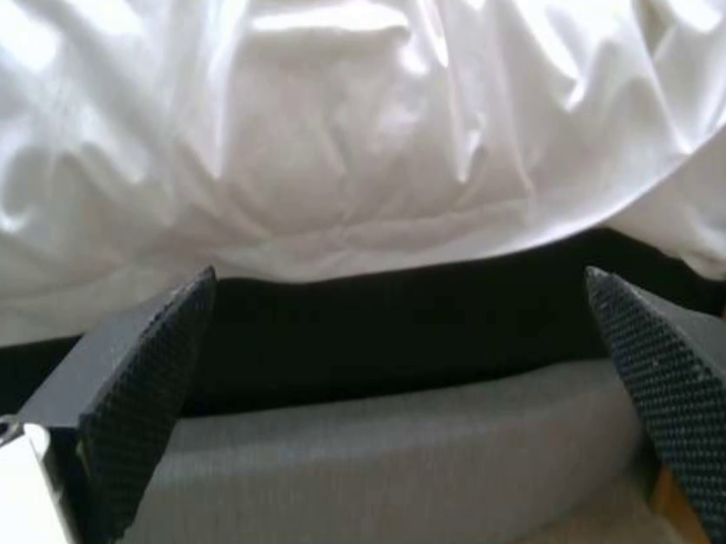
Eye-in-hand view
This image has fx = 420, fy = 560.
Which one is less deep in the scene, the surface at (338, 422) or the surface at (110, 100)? surface at (110, 100)
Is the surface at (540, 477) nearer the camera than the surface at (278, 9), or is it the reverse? surface at (278, 9)
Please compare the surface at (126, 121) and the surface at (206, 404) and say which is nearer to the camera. surface at (126, 121)
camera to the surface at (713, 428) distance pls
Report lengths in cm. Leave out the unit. 8.0
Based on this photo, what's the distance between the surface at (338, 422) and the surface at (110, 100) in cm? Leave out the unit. 28.1
